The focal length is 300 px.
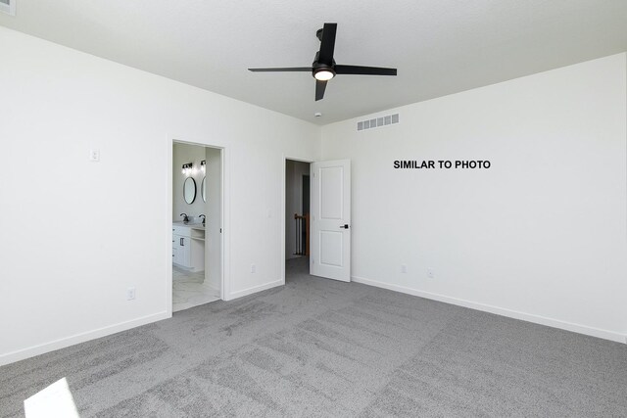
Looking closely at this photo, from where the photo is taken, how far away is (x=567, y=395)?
2076 millimetres

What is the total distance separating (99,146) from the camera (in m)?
2.93

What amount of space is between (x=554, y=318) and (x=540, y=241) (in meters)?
0.84

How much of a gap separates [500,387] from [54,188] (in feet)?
13.2

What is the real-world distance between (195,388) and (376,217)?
3381 mm

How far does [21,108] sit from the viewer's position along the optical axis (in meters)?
2.51

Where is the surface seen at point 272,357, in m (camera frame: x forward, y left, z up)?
(2.54, 0.35, -1.27)

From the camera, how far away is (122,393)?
6.79ft

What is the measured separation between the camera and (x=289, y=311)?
142 inches

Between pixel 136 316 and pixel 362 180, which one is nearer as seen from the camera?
pixel 136 316

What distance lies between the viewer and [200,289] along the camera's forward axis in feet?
14.7

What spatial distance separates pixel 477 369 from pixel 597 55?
10.4ft

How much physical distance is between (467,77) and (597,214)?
1948 mm

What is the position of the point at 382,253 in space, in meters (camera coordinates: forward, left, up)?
(4.65, -1.08, -0.69)

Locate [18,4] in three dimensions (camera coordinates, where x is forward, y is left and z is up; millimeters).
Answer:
(2137, 2122, 1471)

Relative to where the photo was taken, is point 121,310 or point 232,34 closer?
point 232,34

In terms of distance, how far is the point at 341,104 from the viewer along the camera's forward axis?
4.25 m

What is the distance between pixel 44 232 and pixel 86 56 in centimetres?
170

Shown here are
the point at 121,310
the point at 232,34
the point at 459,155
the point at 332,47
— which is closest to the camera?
the point at 332,47

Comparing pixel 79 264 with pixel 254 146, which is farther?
pixel 254 146

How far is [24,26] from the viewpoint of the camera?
7.94ft

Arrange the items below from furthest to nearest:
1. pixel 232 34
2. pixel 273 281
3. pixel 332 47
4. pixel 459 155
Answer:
pixel 273 281 > pixel 459 155 > pixel 232 34 > pixel 332 47

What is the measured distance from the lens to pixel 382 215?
15.3 ft
